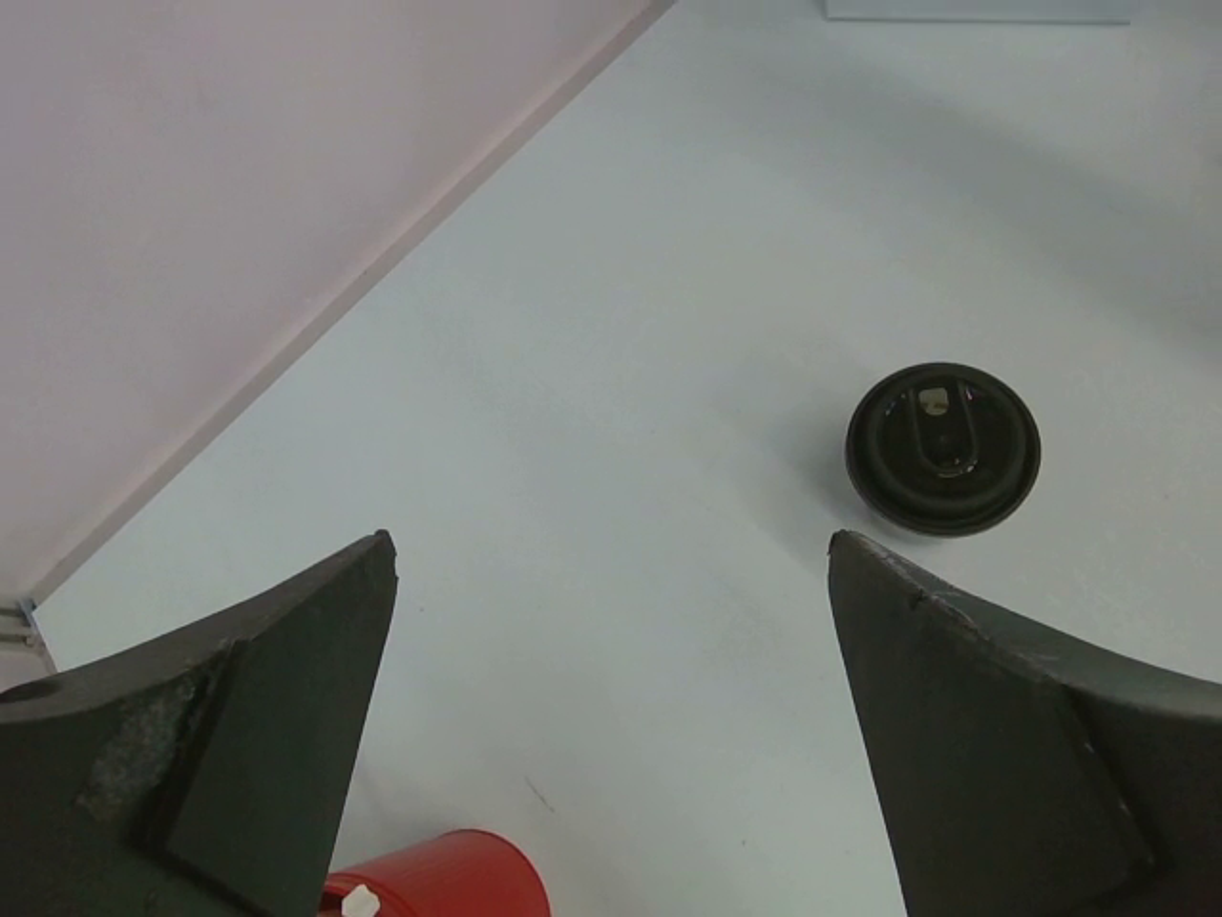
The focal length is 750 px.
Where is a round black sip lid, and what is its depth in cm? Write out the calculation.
Position in the image: (944, 444)
Edges: (852, 418), (1033, 478)
Span in the image = √((1033 - 852)² + (478 - 418)²) = 191 px
Real span ≈ 8.9 cm
Distance from the camera = focal length · real span / span in the image = 750 · 8.9 / 191 = 34.9 cm
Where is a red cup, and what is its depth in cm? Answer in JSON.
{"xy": [468, 874], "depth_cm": 38.6}
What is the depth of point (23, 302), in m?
0.466
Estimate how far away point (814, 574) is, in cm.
45.6
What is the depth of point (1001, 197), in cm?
49.9
